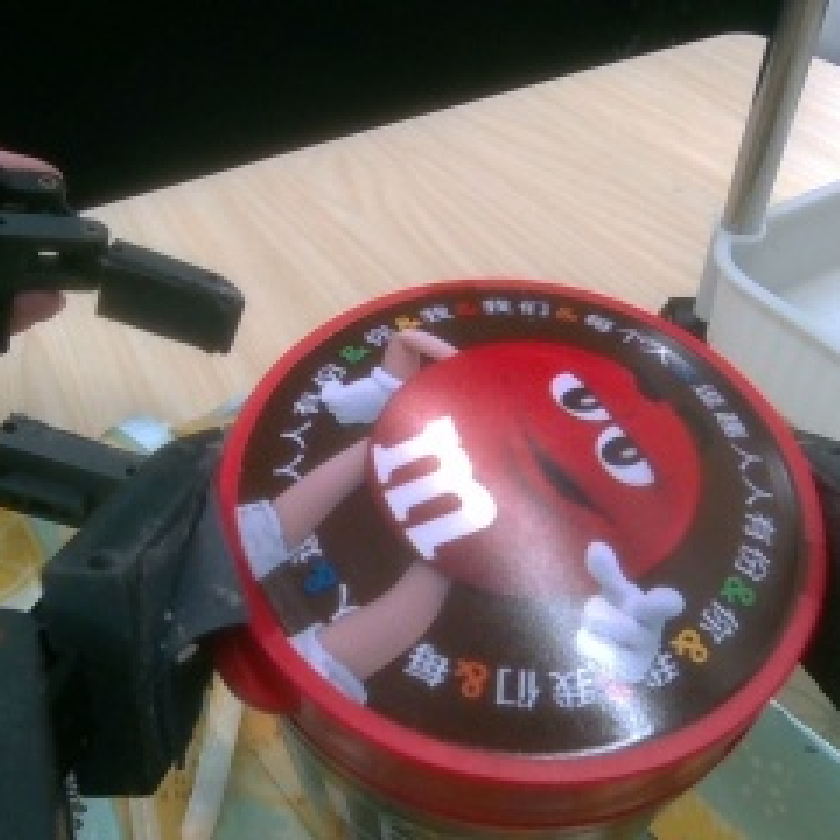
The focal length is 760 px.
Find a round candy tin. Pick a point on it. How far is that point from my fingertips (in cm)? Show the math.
Where the fingertips would meet: pixel (489, 464), depth ≈ 11.2 cm
Round candy tin: pixel (526, 526), depth ≈ 7.7 cm
Forward = object depth - fingertip depth = 7.7 - 11.2 = -3.5 cm
Right of the fingertips ≈ 0.1 cm
Down from the fingertips ≈ 0.4 cm
Total distance = √(forward² + right² + down²) = √((-3.5)² + 0.1² + 0.4²) = 3.5 cm
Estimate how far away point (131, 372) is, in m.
0.314
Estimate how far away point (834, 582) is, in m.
0.081
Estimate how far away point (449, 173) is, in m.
0.419
